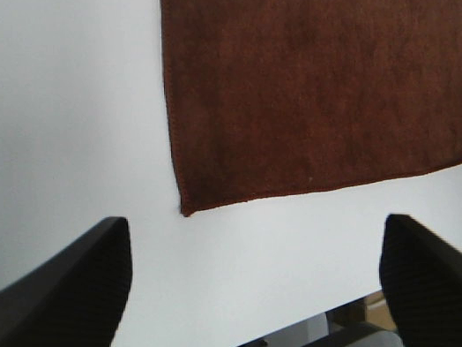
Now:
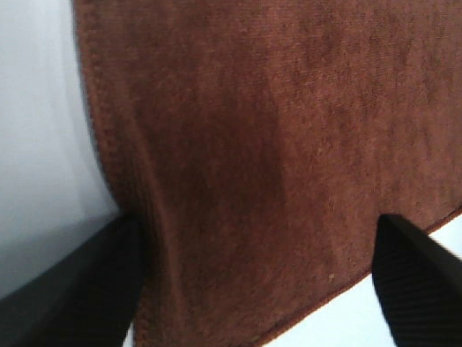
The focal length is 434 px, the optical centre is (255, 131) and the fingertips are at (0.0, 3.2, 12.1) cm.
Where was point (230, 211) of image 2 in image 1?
[238, 119]
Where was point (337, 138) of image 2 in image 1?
[313, 94]
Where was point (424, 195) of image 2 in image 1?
[395, 149]
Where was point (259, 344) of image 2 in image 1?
[255, 197]
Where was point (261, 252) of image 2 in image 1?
[258, 148]
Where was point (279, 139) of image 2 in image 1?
[270, 86]
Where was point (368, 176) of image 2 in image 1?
[341, 123]
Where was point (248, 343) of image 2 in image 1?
[247, 194]
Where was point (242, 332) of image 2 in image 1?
[245, 187]
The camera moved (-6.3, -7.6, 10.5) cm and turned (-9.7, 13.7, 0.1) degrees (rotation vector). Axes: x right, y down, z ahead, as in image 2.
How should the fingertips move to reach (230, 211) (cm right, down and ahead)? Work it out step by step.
Same point in image 1: (238, 119)
Lens distortion: small
Corrected for the turn = (238, 119) rotated by (9.7, -13.7, -0.1) degrees = (129, 42)
Shift in y = 42 - 211 = -169 px
Pixels from centre = 42 - 131 = -89 px
Depth = (focal length × move down - pixels from centre × move ahead) / shift = (434 × (-7.6) - (-89) × 10.5) / (-169) = (-3298.4 - (-934.5)) / (-169) = -2363.9 / (-169) = 14.0 cm
Right of the camera = (x - centre x) × depth / focal length = (230 - 255) × 14.0 / 434 = -0.8 cm
Down from the camera = (y - centre y) × depth / focal length = (211 - 131) × 14.0 / 434 = 2.6 cm
From the fingertips = (right, down, depth) - fingertips = (-0.8, 2.6, 14.0) - (0.0, 3.2, 12.1) = (-0.8, -0.6, 1.9) cm
If I closed now, would that point be between the fingertips? no
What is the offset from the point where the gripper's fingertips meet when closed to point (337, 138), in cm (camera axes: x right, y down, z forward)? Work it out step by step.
Same point in image 1: (313, 94)
Lens distortion: small
Corrected for the turn = (313, 94) rotated by (9.7, -13.7, -0.1) degrees = (208, 18)
Shift in x = 208 - 337 = -129 px
Pixels from centre = 208 - 255 = -47 px
Depth = (focal length × move right - pixels from centre × move ahead) / shift = (434 × (-6.3) - (-47) × 10.5) / (-129) = (-2734.2 - (-493.5)) / (-129) = -2240.7 / (-129) = 17.4 cm
Right of the camera = (x - centre x) × depth / focal length = (337 - 255) × 17.4 / 434 = 3.3 cm
Down from the camera = (y - centre y) × depth / focal length = (138 - 131) × 17.4 / 434 = 0.3 cm
From the fingertips = (right, down, depth) - fingertips = (3.3, 0.3, 17.4) - (0.0, 3.2, 12.1) = (3.3, -2.9, 5.3) cm
If I closed now, would that point be between the fingertips? no
